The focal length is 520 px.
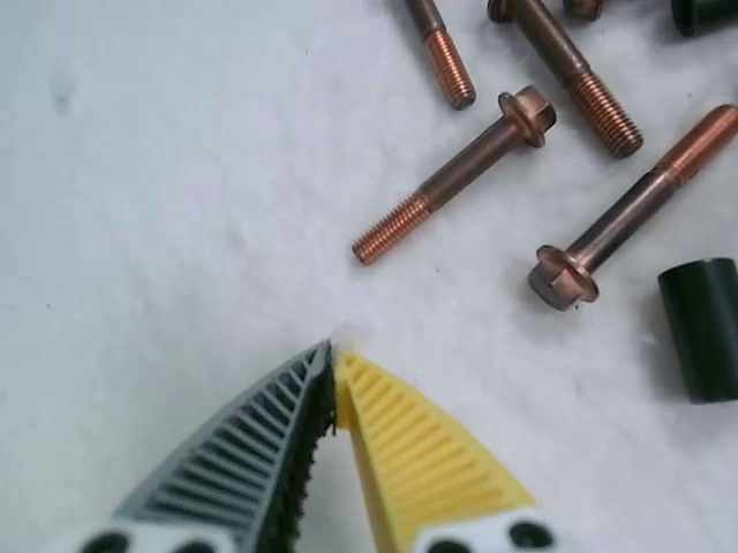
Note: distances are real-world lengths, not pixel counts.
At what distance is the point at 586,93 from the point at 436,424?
4.25 inches

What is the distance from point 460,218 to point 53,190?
15.9 cm

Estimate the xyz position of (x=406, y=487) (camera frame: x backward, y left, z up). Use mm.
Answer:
(-88, -8, -37)

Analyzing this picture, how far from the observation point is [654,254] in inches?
5.56

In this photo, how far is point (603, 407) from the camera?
0.135 m

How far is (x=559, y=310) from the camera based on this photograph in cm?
13.9

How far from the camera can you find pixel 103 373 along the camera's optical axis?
17.9 centimetres

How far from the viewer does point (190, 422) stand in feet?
0.543

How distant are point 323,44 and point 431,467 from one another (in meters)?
0.153

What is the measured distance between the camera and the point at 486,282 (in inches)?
5.97

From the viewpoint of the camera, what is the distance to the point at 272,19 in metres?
0.198

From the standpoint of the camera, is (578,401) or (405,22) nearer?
(578,401)

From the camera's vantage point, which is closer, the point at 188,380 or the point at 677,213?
the point at 677,213

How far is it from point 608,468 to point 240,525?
0.097m

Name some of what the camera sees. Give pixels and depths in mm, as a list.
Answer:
- black sleeve (701, 330): 122 mm

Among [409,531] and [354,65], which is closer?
[409,531]

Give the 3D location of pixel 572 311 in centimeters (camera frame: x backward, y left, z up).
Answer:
(-14.3, -5.8, -1.1)

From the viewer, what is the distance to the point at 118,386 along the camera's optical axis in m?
0.176
